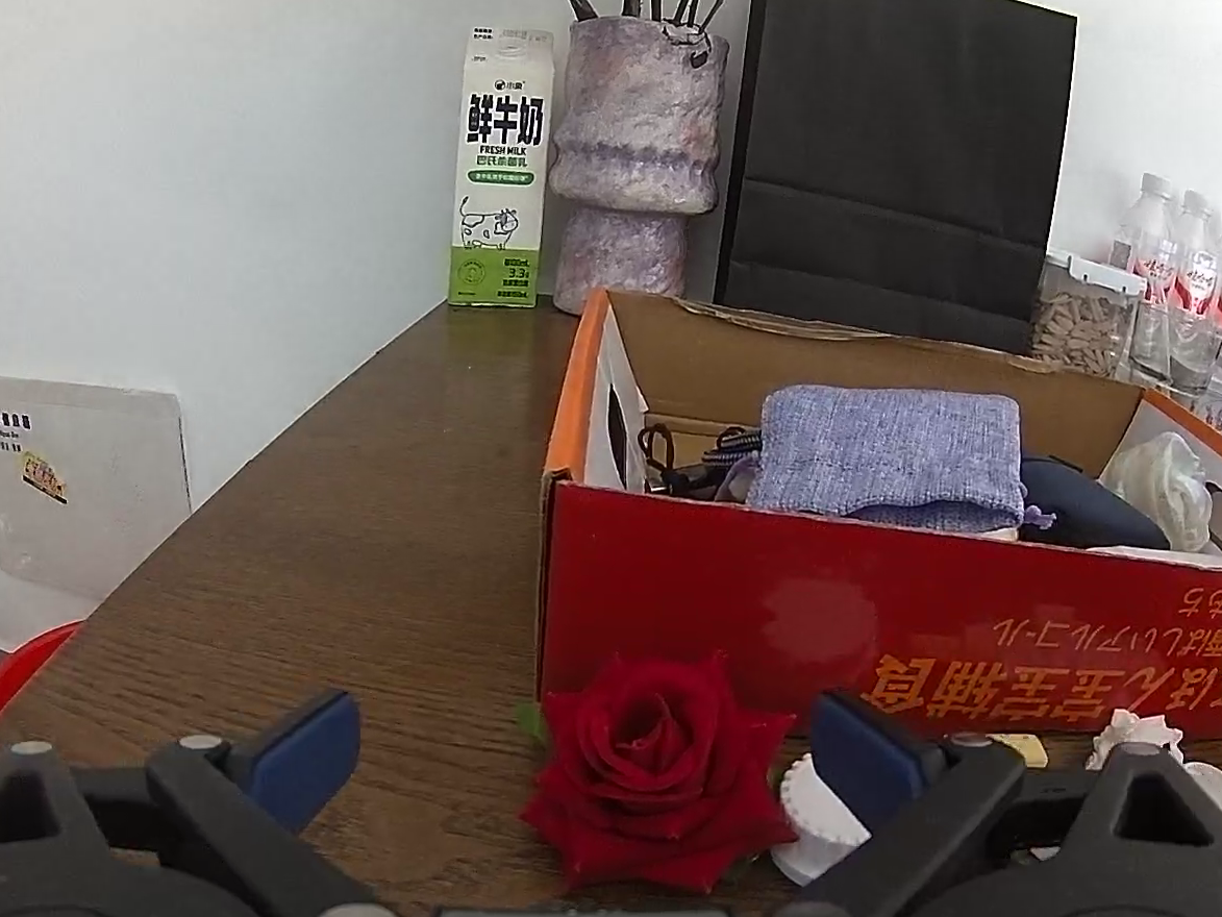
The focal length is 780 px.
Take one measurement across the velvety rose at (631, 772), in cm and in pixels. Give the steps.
True span ≈ 5.0 cm
Opposite edges: (539, 771), (769, 775)
Span in the image = √((769 - 539)² + (775 - 771)²) = 230 px
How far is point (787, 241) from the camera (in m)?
0.550
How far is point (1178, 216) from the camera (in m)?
0.551
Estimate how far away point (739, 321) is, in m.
0.373
